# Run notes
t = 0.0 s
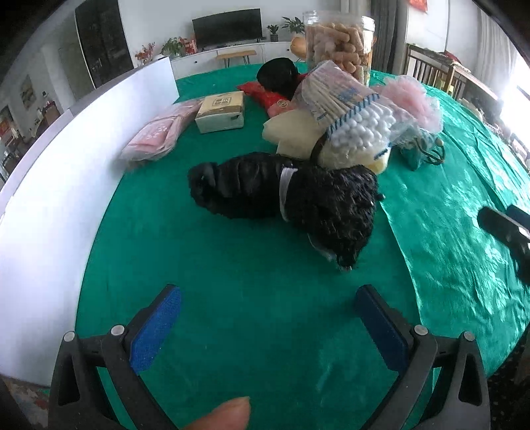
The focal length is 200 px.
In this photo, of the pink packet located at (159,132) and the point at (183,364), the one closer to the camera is the point at (183,364).
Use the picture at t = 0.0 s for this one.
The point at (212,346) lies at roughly ninety-seven millimetres from the camera.
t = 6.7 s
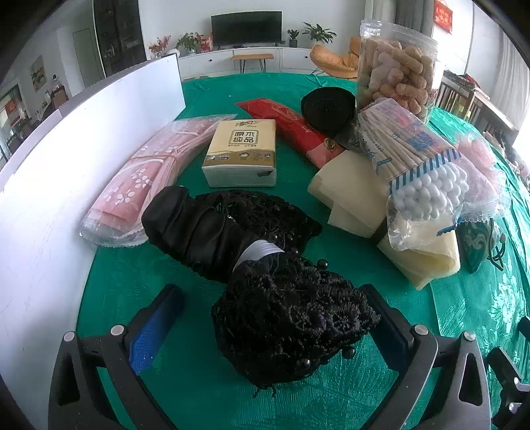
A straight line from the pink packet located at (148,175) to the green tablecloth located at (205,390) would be one hundred forty-two millimetres long.
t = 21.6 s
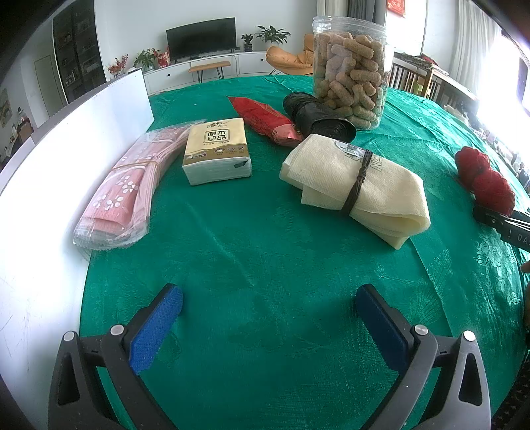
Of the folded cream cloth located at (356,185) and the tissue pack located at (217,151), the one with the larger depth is the tissue pack.
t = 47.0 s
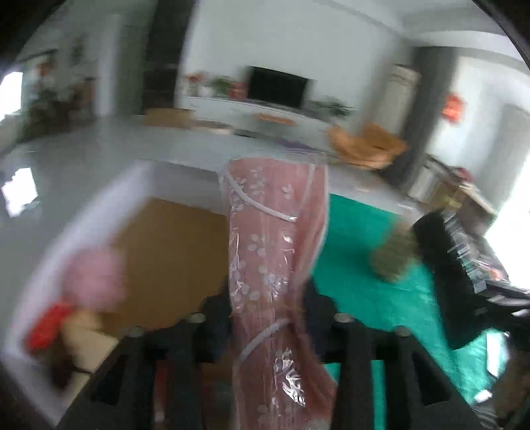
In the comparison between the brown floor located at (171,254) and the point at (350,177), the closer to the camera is the brown floor located at (171,254).
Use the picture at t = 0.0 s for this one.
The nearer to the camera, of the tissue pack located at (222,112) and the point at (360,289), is the point at (360,289).
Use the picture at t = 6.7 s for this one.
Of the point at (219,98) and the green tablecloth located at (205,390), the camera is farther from the point at (219,98).
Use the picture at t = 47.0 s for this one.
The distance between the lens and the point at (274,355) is eighty-one millimetres.
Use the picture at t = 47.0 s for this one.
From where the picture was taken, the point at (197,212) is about four hundred twenty-seven millimetres away.
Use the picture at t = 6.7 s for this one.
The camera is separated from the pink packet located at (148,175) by one hundred twenty-six millimetres.
